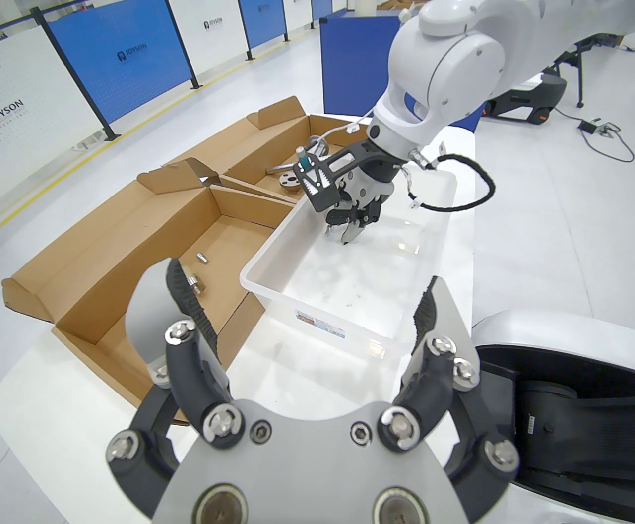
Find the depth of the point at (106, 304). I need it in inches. 13.5 in
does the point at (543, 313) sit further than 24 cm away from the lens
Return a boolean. true
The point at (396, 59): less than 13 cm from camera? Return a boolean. false
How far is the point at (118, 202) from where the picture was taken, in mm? 479 mm
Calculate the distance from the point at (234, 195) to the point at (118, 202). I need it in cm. 26.8 cm
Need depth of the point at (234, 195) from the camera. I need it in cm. 43.2 cm
